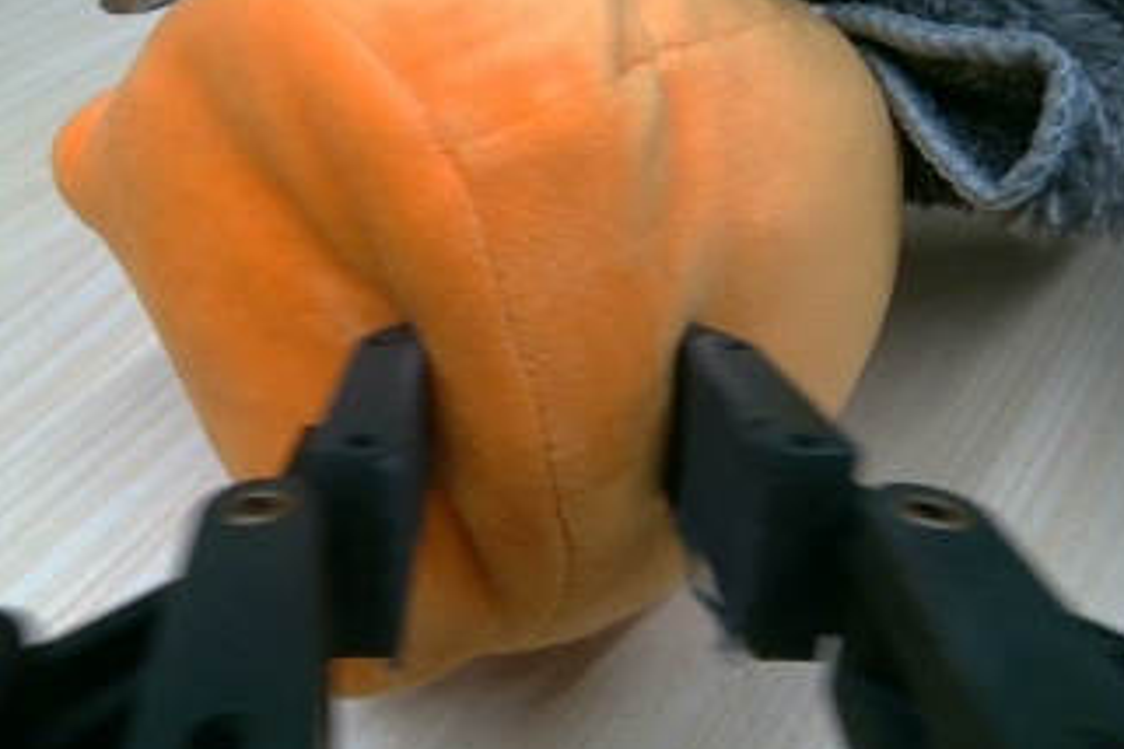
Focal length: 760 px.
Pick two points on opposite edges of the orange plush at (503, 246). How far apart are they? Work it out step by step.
True size ≈ 11.6 cm
Edges: (200, 416), (851, 53)
Size in pixels = sqrt((851 - 200)^2 + (416 - 53)^2) = 745 px
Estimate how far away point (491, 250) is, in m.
0.10
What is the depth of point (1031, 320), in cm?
17.3
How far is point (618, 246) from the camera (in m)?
0.10
